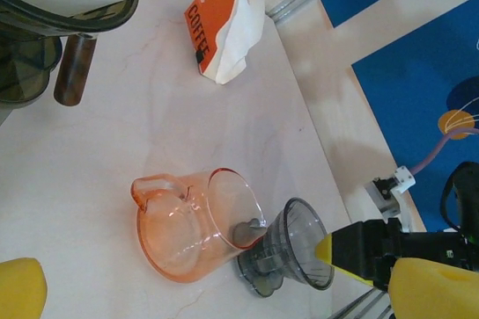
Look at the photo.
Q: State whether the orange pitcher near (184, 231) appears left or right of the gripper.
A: left
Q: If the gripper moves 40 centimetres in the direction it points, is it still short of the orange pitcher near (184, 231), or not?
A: no
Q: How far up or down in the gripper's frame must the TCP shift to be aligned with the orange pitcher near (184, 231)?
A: down by 11.9 centimetres
